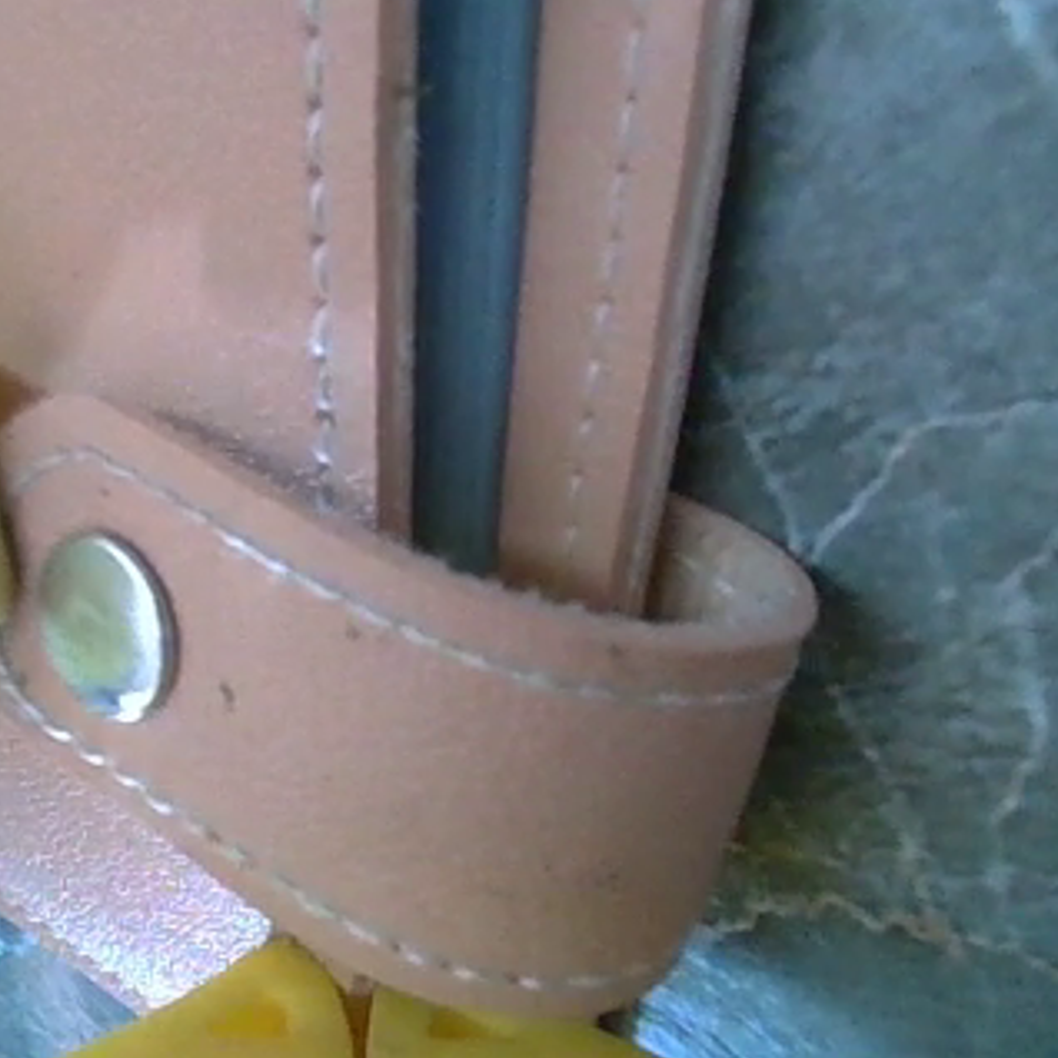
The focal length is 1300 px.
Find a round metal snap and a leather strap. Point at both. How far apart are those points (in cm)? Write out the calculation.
Round metal snap: pixel (98, 593), depth ≈ 6.8 cm
Leather strap: pixel (474, 786), depth ≈ 5.7 cm
Offset in the image plane ≈ 2.0 cm
Depth offset = 6.8 - 5.7 = 1.1 cm
Total distance = sqrt(offset in the image plane^2 + depth offset^2) = sqrt(2.0^2 + 1.1^2) = 2.3 cm
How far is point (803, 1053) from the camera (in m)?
0.07
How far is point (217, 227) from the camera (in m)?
0.06
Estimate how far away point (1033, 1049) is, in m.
0.06
